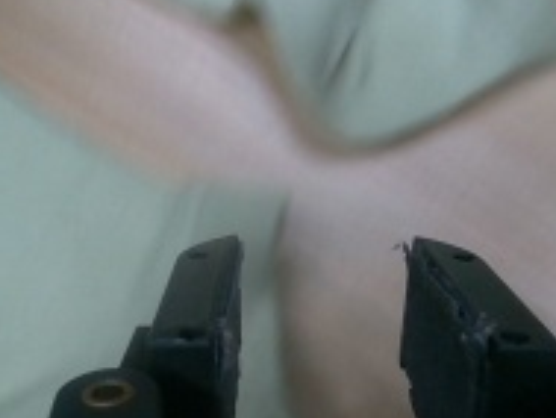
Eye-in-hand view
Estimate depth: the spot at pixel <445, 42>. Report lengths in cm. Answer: Roughly 16.5 centimeters
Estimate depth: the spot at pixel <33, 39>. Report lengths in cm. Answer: Roughly 17.6 centimeters
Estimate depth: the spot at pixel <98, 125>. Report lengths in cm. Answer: Roughly 16.5 centimeters
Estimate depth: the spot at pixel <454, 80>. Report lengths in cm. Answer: Roughly 16.1 centimeters
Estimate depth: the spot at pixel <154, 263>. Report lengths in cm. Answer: Roughly 14.9 centimeters
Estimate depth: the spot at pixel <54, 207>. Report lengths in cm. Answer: Roughly 15.6 centimeters
